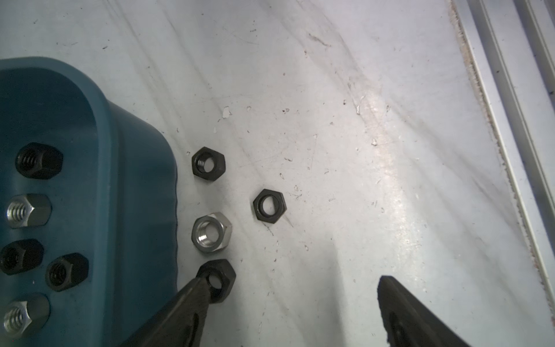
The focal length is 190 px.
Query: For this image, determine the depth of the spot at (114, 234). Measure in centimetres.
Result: Around 8.2 cm.
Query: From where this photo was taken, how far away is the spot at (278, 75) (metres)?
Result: Roughly 0.148 m from the viewpoint.
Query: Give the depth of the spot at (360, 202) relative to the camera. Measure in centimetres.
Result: 13.5 cm.
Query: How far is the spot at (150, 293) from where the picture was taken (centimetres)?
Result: It's about 10.5 cm away.
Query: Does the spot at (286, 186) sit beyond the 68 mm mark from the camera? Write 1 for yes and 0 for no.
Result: 1
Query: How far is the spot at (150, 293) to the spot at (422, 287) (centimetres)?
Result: Around 16.5 cm, point to point.
